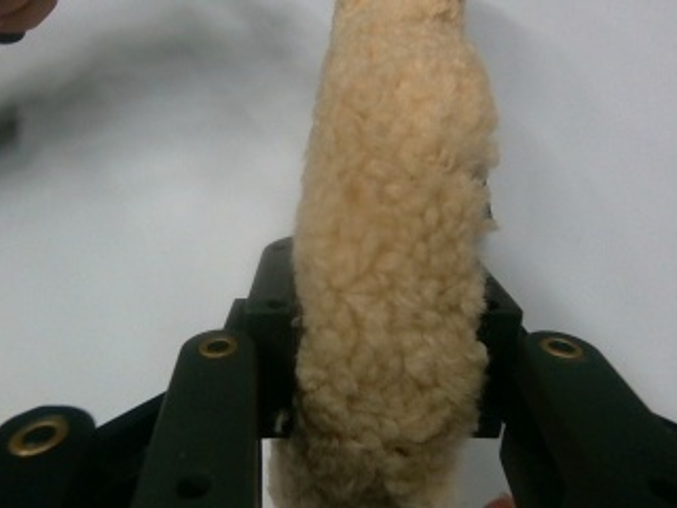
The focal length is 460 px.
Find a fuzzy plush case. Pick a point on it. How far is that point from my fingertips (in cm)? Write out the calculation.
Where the fingertips would meet: pixel (353, 280), depth ≈ 11.2 cm
Fuzzy plush case: pixel (392, 263), depth ≈ 7.3 cm
Forward = object depth - fingertip depth = 7.3 - 11.2 = -3.9 cm
Right of the fingertips ≈ 0.3 cm
Down from the fingertips ≈ -0.5 cm
Straight-line distance = √(forward² + right² + down²) = √((-3.9)² + 0.3² + (-0.5)²) = 3.9 cm
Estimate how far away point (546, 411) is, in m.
0.06
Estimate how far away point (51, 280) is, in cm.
21.2
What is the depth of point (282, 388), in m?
0.08
